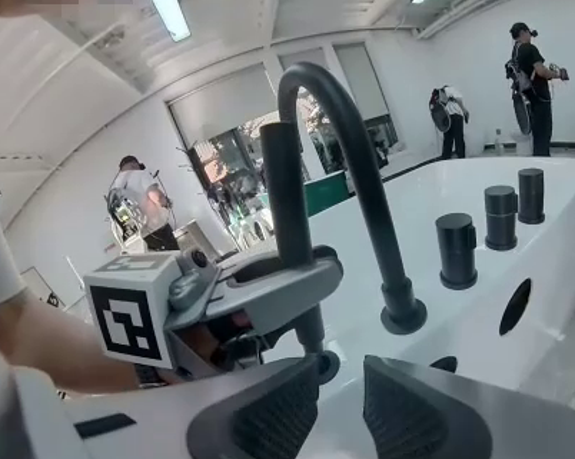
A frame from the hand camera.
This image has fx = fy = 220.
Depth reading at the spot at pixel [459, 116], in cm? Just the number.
248
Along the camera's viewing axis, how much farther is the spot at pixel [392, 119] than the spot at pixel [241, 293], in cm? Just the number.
331
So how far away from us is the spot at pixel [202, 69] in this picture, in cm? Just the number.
290
